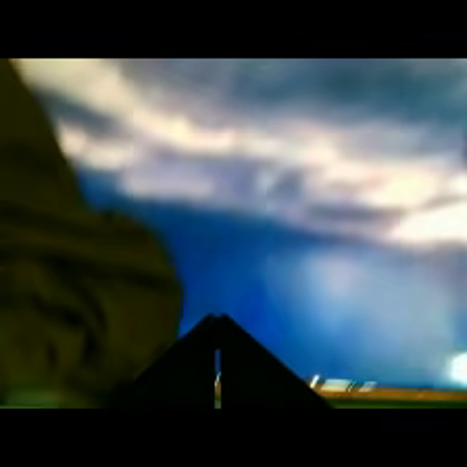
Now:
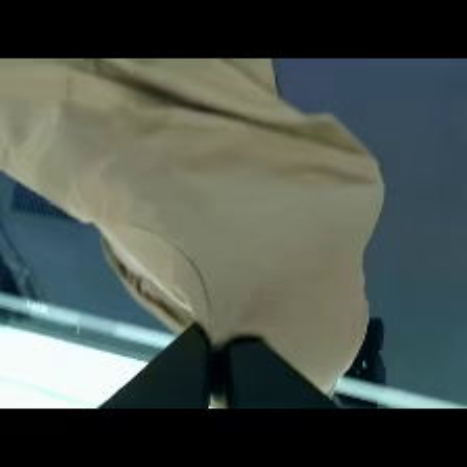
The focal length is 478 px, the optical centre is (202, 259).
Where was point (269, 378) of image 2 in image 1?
on the gripper
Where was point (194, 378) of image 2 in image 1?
on the gripper
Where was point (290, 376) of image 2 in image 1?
on the gripper
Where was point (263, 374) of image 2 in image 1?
on the gripper
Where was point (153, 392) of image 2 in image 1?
on the gripper
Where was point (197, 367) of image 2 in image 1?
on the gripper
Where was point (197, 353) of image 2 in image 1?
on the gripper
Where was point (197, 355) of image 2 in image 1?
on the gripper
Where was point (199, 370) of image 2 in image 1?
on the gripper
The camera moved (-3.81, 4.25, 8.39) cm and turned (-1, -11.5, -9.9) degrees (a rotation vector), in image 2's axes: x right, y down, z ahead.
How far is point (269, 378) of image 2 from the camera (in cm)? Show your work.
Same point in image 1: it moves with the camera, so can't triangulate
Depth by eye ≈ 11.7 cm
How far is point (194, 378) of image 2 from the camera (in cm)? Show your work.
Same point in image 1: it moves with the camera, so can't triangulate
Depth by eye ≈ 11.8 cm
